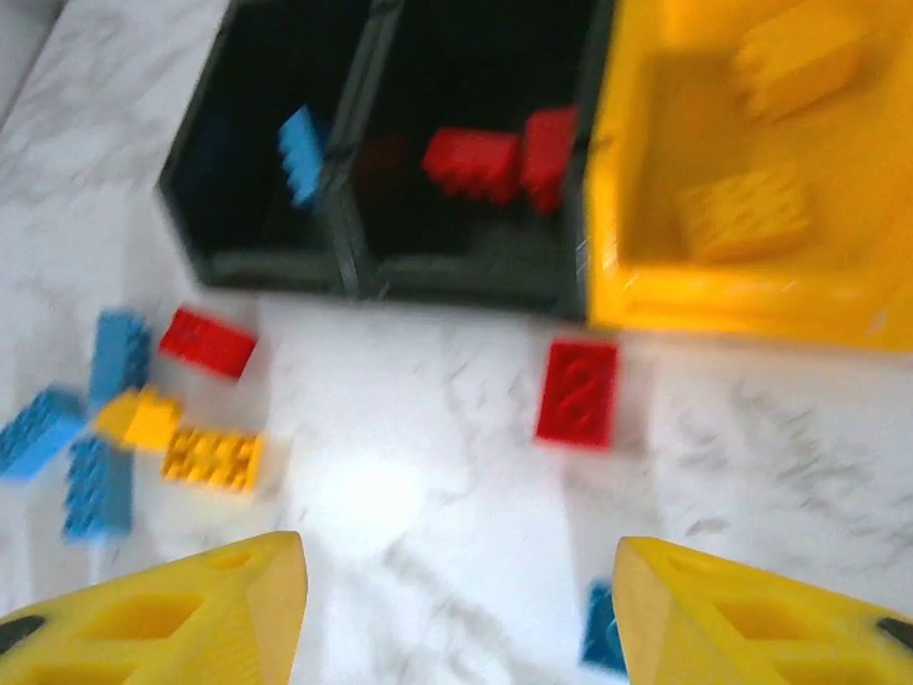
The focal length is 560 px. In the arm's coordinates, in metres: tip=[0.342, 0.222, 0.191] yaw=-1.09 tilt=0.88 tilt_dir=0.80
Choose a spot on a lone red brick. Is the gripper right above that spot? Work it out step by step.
Lone red brick: at (577, 391)
Going straight down, the gripper lands at: (601, 573)
Error right in the picture ≈ -0.001 m
Error up in the picture ≈ 0.075 m
Picture right, in the arm's axes = (cos(yaw), sin(yaw)) = (cos(-1.09), sin(-1.09)) = (0.462, -0.887)
Picture up, in the arm's axes = (-sin(yaw), cos(yaw)) = (0.887, 0.462)
Move = error right × picture right + error up × picture up = -0.001 × (0.462, -0.887) + 0.075 × (0.887, 0.462) = (0.066, 0.036) m
Goal = tip + move = (0.342, 0.222) + (0.066, 0.036) = (0.408, 0.258) m
Length of the move = √(0.066² + 0.036²) = 0.075 m
Lined up (within 0.02 m)? 0.075 ≥ 0.02, so no
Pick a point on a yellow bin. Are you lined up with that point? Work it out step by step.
Yellow bin: at (741, 308)
Going straight down, the gripper lands at: (601, 573)
Error right in the picture ≈ 0.067 m
Error up in the picture ≈ 0.096 m
Picture right, in the arm's axes = (cos(yaw), sin(yaw)) = (cos(-1.09), sin(-1.09)) = (0.462, -0.887)
Picture up, in the arm's axes = (-sin(yaw), cos(yaw)) = (0.887, 0.462)
Move = error right × picture right + error up × picture up = 0.067 × (0.462, -0.887) + 0.096 × (0.887, 0.462) = (0.116, -0.015) m
Goal = tip + move = (0.342, 0.222) + (0.116, -0.015) = (0.458, 0.207) m
Length of the move = √(0.116² + (-0.015)²) = 0.117 m
Lined up (within 0.02 m)? 0.117 ≥ 0.02, so no
